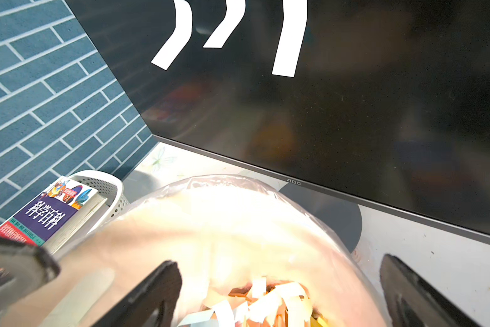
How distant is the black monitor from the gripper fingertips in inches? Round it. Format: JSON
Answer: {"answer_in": 6}
